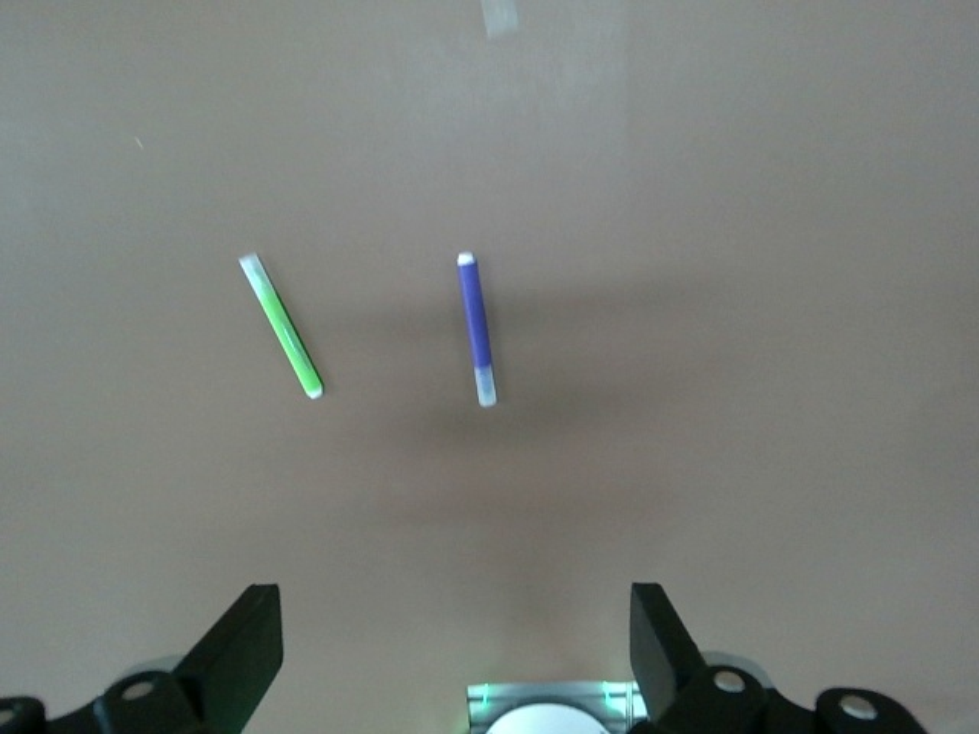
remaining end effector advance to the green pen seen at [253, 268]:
34.3 cm.
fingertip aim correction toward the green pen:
Left by 19.3 cm, then up by 12.1 cm.
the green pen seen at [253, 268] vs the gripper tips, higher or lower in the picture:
Higher.
